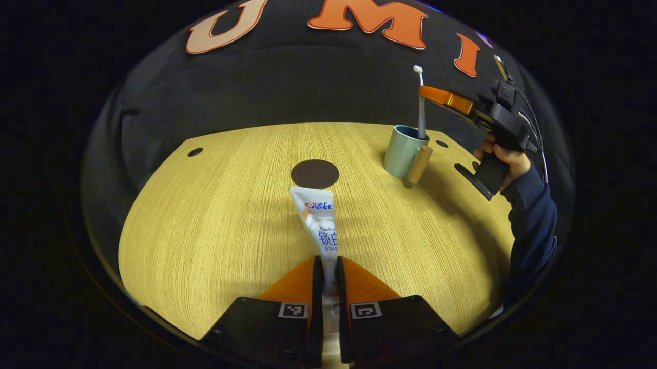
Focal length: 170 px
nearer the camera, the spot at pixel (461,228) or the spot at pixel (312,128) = spot at pixel (461,228)
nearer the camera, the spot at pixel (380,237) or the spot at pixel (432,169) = spot at pixel (380,237)
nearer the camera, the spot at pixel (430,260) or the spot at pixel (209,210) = spot at pixel (430,260)
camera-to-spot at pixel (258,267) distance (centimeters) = 17.9
